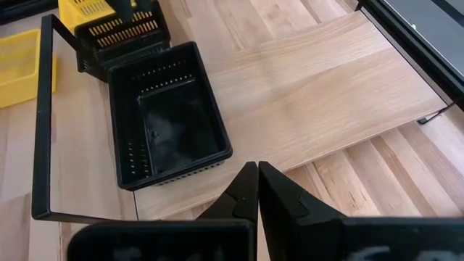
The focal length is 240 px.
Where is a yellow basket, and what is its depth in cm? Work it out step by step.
Location: (19, 46)
Edges: (19, 34), (19, 101)
Span in the image = 101 - 34 = 67 px
Physical span: about 12.4 cm
Depth = focal length * physical span / span in the image = 240 * 12.4 / 67 = 44.4 cm
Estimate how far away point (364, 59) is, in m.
0.34
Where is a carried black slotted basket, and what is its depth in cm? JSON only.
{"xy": [172, 143], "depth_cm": 31.1}
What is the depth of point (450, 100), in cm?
34.3
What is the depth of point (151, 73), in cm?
32.0
